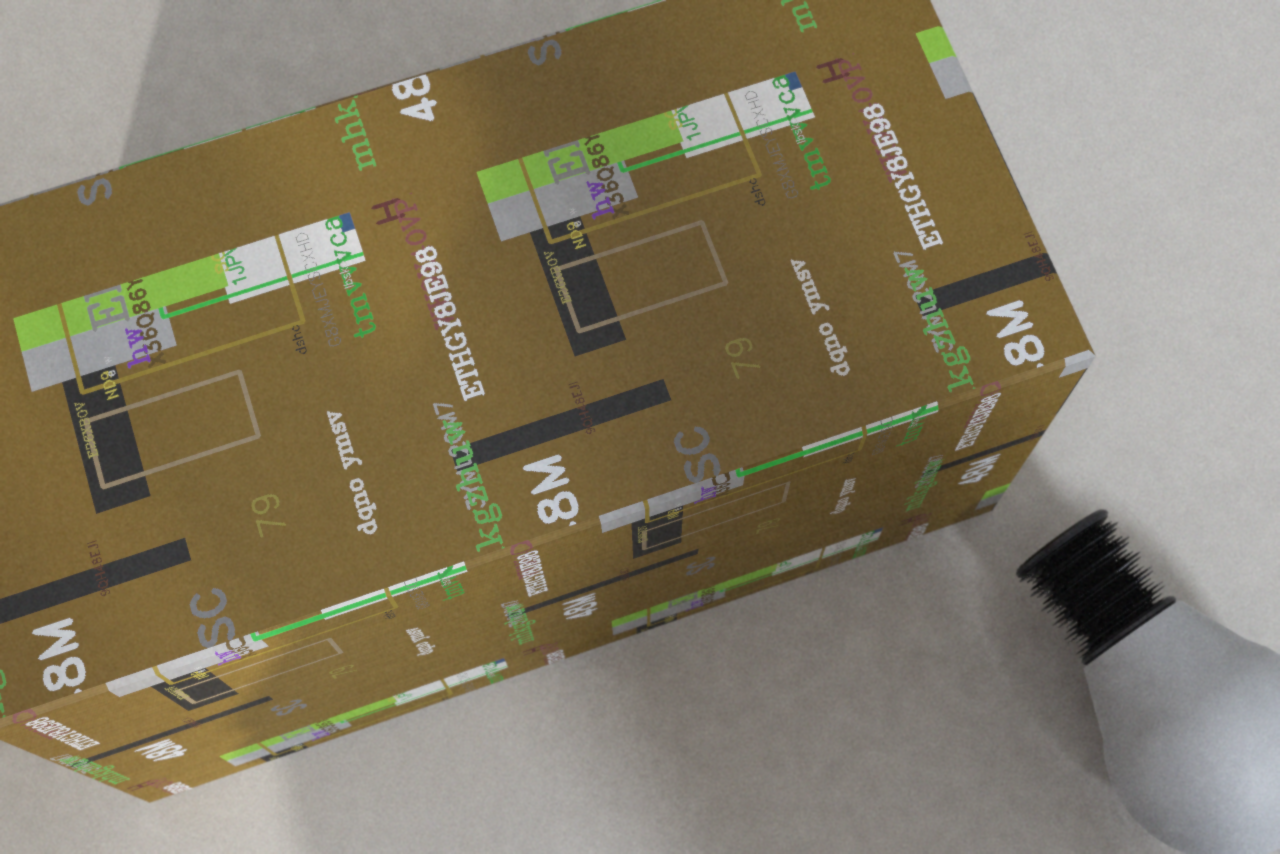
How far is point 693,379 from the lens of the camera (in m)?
0.21

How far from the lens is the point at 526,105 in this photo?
22.1 centimetres

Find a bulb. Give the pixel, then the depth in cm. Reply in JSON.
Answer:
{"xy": [1169, 697], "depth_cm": 23.9}

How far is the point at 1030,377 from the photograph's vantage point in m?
0.21

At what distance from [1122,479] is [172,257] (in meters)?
0.15

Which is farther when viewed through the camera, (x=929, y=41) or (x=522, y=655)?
(x=522, y=655)

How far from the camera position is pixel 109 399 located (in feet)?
0.68

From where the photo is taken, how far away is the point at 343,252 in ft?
0.70

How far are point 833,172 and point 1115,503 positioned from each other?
89 mm

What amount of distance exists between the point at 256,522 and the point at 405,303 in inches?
1.26

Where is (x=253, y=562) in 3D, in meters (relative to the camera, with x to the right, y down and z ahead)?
(-0.045, 0.016, 0.202)

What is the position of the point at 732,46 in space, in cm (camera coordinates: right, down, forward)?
(1.2, -4.9, 22.3)

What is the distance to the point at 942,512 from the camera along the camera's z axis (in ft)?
0.86

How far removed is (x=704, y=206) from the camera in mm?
216

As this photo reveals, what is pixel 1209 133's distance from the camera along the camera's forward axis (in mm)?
296

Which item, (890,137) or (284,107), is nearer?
(890,137)

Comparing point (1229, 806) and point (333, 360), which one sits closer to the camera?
point (333, 360)

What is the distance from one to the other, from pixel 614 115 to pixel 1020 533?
3.95 inches
